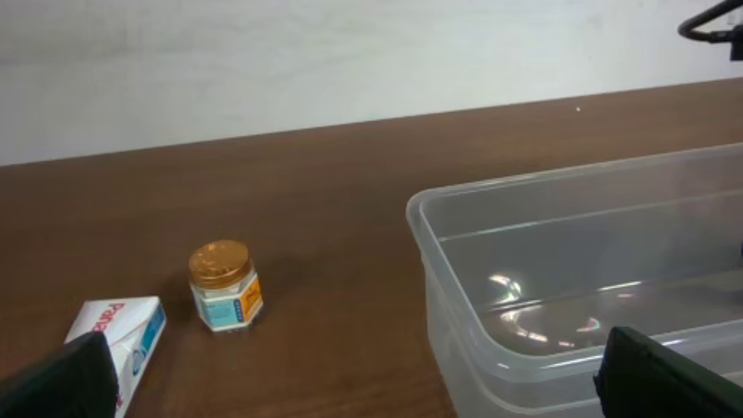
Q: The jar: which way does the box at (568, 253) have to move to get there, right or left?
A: left
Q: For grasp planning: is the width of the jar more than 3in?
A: no
